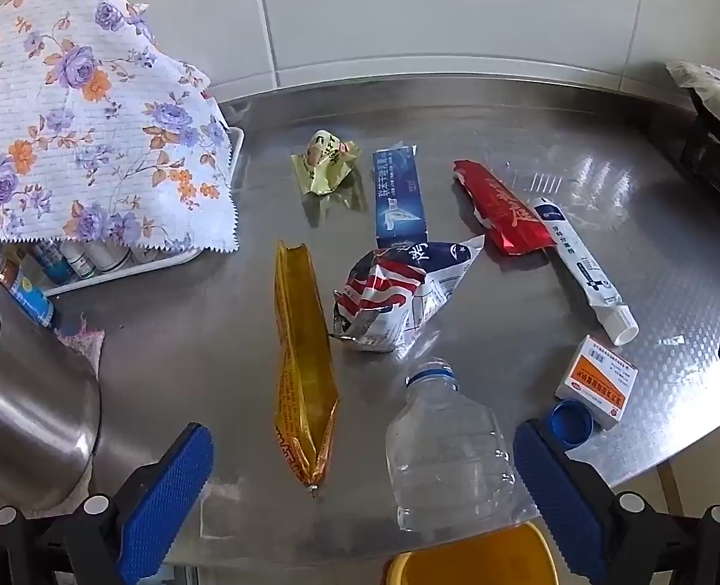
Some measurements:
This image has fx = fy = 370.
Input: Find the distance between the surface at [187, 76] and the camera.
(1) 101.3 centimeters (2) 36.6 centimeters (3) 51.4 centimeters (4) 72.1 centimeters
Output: 2
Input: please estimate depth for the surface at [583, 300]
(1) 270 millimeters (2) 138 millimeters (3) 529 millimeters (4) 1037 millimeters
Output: 1
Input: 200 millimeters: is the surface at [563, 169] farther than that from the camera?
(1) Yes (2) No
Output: 1
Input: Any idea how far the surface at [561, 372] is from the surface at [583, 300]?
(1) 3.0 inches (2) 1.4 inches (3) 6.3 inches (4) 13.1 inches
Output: 1
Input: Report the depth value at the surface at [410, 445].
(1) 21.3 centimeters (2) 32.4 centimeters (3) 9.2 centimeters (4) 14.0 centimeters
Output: 1
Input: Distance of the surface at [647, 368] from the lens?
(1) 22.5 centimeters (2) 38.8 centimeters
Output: 1
